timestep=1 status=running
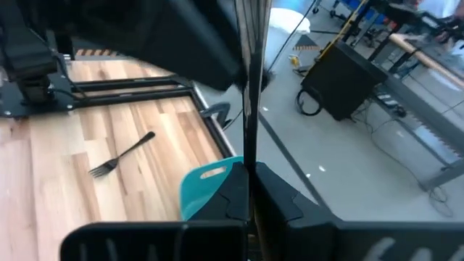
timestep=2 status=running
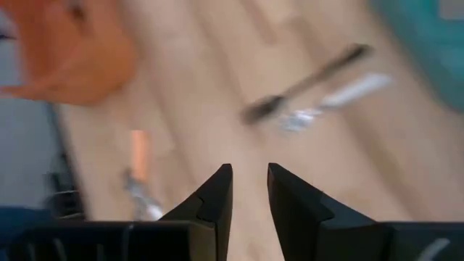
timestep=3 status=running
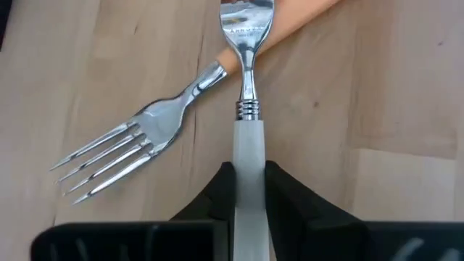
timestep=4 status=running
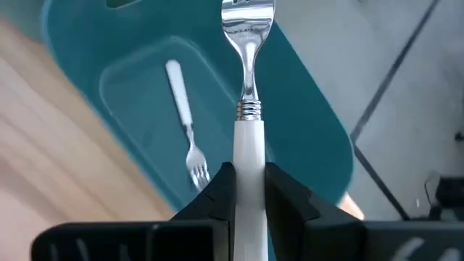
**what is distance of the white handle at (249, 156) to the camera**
About 0.10 m

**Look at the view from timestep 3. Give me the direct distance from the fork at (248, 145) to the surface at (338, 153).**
About 0.04 m

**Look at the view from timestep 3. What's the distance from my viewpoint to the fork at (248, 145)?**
About 0.10 m

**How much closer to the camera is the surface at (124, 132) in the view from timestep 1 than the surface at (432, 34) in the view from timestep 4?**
2.12 m

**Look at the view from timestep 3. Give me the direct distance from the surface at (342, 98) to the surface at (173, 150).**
About 0.08 m

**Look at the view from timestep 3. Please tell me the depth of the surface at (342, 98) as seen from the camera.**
About 0.10 m

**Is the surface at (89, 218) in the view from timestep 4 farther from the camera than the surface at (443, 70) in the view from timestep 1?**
No

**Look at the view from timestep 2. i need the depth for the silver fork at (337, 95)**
About 0.34 m

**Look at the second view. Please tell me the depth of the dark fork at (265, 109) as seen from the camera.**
About 0.36 m

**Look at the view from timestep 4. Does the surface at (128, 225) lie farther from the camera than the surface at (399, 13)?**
No

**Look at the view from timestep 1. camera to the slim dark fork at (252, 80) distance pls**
About 0.11 m

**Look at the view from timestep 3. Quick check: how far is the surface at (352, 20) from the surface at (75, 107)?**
About 0.14 m

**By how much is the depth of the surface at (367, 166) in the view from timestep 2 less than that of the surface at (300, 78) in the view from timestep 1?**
2.44 m

